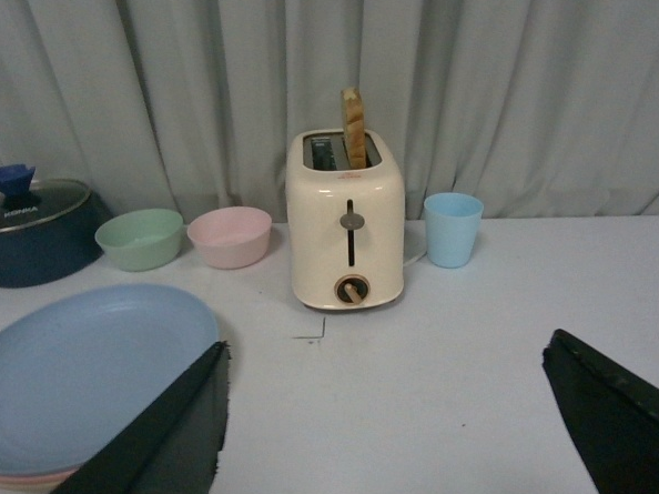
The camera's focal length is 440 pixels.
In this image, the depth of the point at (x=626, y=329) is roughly 48 cm.
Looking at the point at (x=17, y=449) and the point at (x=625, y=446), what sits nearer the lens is the point at (x=625, y=446).
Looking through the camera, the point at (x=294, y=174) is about 47 cm away.
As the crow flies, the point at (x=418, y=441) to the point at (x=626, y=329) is 28 cm.
